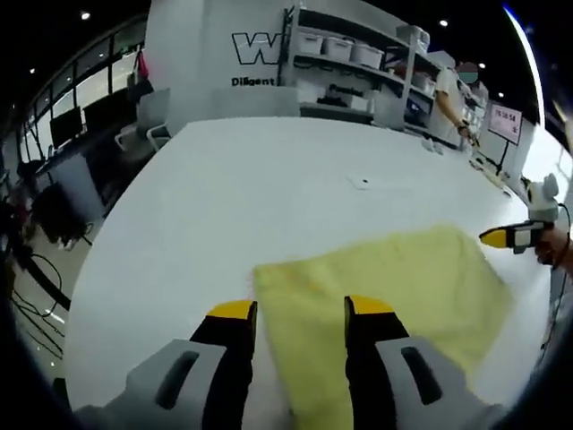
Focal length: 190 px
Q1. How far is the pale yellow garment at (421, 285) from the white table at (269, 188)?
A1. ~10.2 in

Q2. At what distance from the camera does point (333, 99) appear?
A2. ~71.6 in

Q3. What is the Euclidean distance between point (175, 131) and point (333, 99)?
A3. ~74.2 in

